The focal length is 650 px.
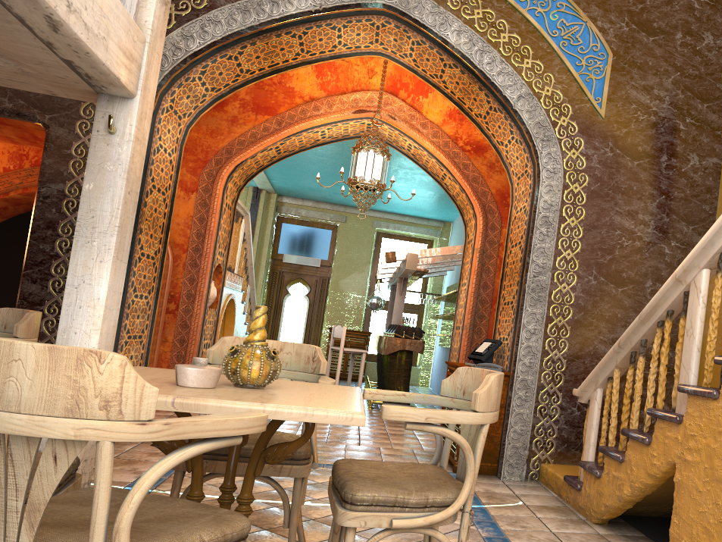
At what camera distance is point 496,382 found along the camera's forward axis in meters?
2.69

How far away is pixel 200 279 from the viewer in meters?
9.39

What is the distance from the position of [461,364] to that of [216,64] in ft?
12.9

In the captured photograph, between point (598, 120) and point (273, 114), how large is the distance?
486 centimetres

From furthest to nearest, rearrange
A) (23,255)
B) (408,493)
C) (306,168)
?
(306,168) > (23,255) > (408,493)

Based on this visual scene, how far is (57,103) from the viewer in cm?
639

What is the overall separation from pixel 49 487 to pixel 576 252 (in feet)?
17.9

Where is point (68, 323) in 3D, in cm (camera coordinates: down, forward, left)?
(31, 412, 160)

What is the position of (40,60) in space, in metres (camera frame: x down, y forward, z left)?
(-1.06, 3.84, 1.60)

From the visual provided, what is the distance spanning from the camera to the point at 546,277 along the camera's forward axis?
6197 millimetres

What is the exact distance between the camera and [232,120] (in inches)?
380

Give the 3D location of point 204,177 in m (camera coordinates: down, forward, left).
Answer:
(-1.24, 9.57, 2.06)

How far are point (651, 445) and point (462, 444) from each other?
202 centimetres

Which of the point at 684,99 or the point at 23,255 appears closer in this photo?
the point at 684,99

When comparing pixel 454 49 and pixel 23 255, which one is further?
pixel 23 255

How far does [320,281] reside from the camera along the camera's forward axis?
17.4 metres

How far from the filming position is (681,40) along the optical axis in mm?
6551

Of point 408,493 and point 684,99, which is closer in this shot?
point 408,493

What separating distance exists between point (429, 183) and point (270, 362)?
11.0 meters

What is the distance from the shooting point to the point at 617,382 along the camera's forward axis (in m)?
4.78

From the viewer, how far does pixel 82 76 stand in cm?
397

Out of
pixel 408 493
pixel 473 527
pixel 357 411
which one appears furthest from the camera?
pixel 473 527

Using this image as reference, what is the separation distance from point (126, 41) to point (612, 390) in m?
3.96
